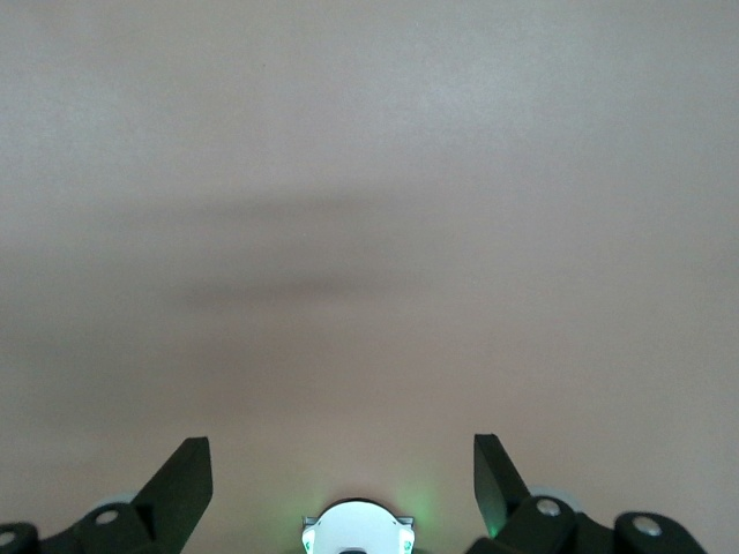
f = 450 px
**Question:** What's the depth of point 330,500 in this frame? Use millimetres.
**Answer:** The depth is 745 mm.

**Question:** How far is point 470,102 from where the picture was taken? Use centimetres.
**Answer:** Roughly 55.4 cm from the viewpoint.

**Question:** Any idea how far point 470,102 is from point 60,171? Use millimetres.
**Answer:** 551 mm or so.

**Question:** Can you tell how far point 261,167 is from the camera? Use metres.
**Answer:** It's roughly 0.588 m from the lens.

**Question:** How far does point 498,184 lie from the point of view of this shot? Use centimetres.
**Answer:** Roughly 58.3 cm.

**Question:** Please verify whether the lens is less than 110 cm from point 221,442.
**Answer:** Yes

